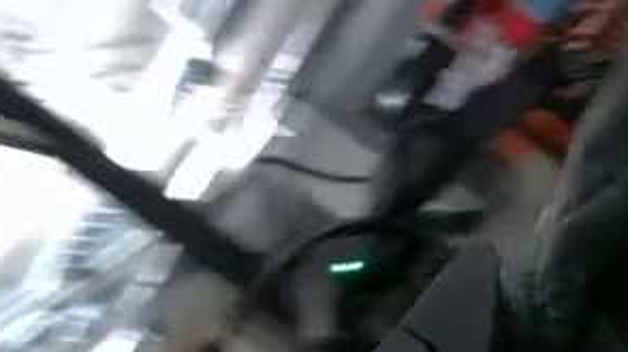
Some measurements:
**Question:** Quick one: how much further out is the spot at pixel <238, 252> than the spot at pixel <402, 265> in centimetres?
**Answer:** 28 centimetres farther.

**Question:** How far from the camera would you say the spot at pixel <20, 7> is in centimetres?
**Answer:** The depth is 327 centimetres.

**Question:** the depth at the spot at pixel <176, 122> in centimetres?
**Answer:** Maybe 436 centimetres.

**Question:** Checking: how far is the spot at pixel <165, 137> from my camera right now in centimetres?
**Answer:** Looks like 436 centimetres.

